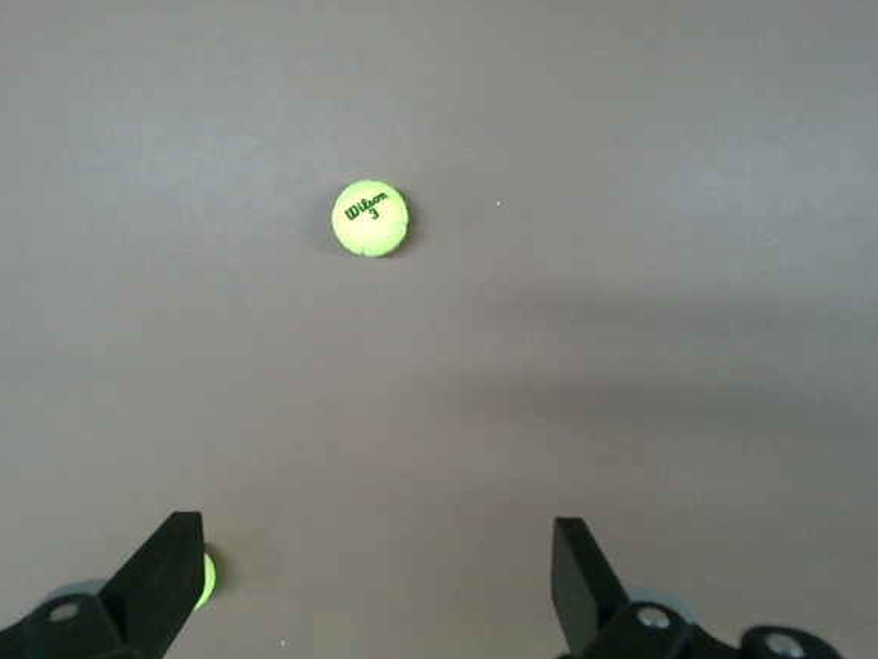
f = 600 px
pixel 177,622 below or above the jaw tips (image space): Below.
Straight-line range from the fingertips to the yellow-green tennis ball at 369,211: 38.8 cm.
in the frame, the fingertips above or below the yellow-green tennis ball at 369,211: Below.
